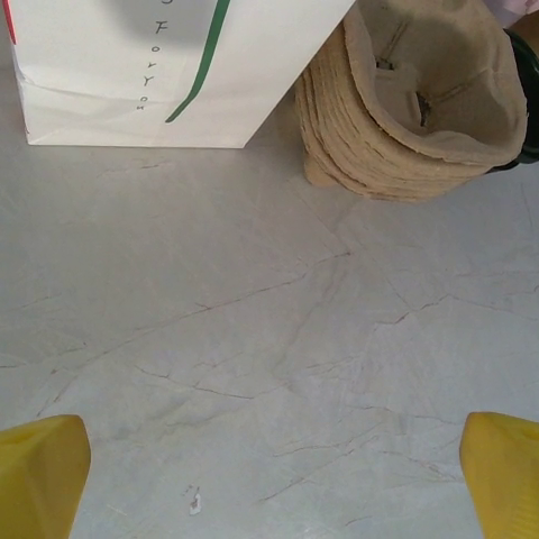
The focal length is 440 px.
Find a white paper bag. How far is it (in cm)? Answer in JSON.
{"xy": [190, 73], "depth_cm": 16.9}
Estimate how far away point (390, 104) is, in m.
0.24
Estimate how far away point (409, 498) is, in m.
0.25
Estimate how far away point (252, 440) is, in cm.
22.2
